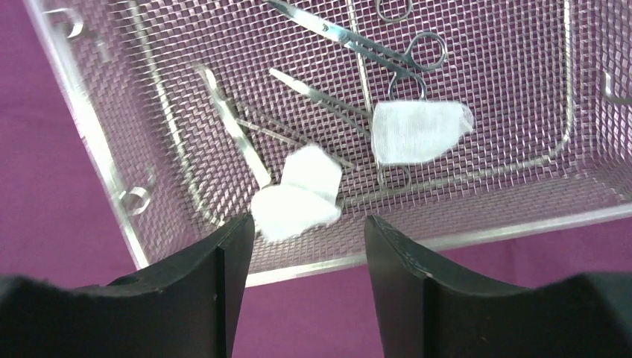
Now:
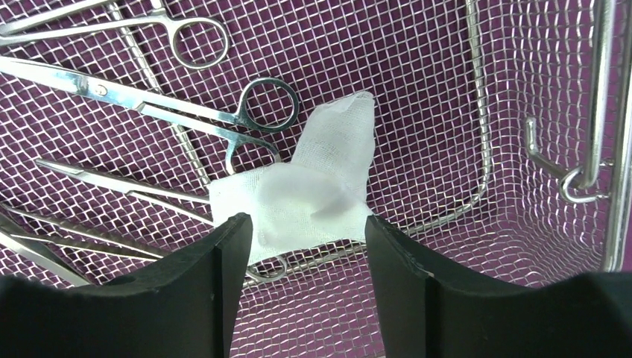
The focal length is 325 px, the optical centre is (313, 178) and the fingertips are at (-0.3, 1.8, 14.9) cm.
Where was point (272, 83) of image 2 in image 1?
[430, 38]
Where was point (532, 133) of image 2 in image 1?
[609, 85]
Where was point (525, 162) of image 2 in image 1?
[602, 114]
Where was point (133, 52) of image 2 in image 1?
[350, 8]
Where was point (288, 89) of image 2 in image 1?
[440, 43]
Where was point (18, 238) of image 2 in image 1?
[240, 124]
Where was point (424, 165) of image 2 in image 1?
[523, 110]
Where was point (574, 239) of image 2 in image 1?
out of view
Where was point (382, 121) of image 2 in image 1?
[498, 74]
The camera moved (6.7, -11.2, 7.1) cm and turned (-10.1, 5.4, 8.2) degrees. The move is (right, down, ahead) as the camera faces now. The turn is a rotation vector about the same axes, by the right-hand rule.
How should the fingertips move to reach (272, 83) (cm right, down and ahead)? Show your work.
Same point in image 1: (430, 38)
Lens distortion: small
With the camera's turn undone = (430, 38) rotated by (10.1, -5.4, -8.2) degrees = (380, -46)
Disparity in y = -46 - 83 = -129 px
Pixels from centre = -46 - 178 = -224 px
Depth = (focal length × move down - pixels from centre × move ahead) / disparity = (325 × (-11.2) - (-224) × 7.1) / (-129) = (-3640 - (-1590.4)) / (-129) = -2049.6 / (-129) = 15.9 cm
Right of the camera = (x - centre x) × depth / focal length = (272 - 313) × 15.9 / 325 = -2.0 cm
Down from the camera = (y - centre y) × depth / focal length = (83 - 178) × 15.9 / 325 = -4.6 cm
From the fingertips = (right, down, depth) - fingertips = (-2.0, -4.6, 15.9) - (-0.3, 1.8, 14.9) = (-1.7, -6.4, 1.0) cm
Would closing now pinch that exact spot? no
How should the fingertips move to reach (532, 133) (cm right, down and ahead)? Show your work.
Same point in image 1: (609, 85)
Lens distortion: small
With the camera's turn undone = (609, 85) rotated by (10.1, -5.4, -8.2) degrees = (557, -11)
Disparity in y = -11 - 133 = -144 px
Pixels from centre = -11 - 178 = -189 px
Depth = (focal length × move down - pixels from centre × move ahead) / disparity = (325 × (-11.2) - (-189) × 7.1) / (-144) = (-3640 - (-1341.9)) / (-144) = -2298.1 / (-144) = 16.0 cm
Right of the camera = (x - centre x) × depth / focal length = (532 - 313) × 16.0 / 325 = 10.8 cm
Down from the camera = (y - centre y) × depth / focal length = (133 - 178) × 16.0 / 325 = -2.2 cm
From the fingertips = (right, down, depth) - fingertips = (10.8, -2.2, 16.0) - (-0.3, 1.8, 14.9) = (11.1, -4.0, 1.1) cm
Would closing now pinch that exact spot? no
